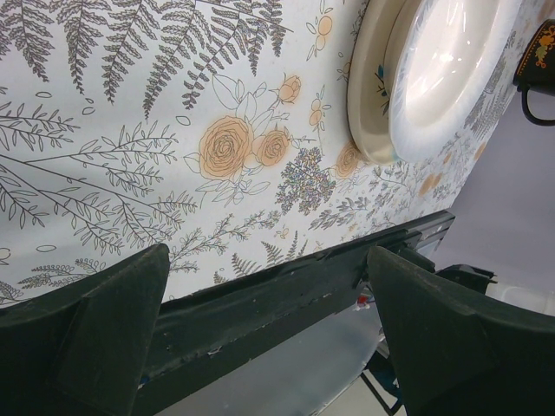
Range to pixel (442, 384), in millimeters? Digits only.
84
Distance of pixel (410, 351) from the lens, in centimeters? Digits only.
10.4
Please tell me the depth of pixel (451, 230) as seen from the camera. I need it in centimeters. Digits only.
77.1
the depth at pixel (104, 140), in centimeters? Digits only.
15.2
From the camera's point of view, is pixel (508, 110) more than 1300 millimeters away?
no
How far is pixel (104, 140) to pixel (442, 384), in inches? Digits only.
6.1
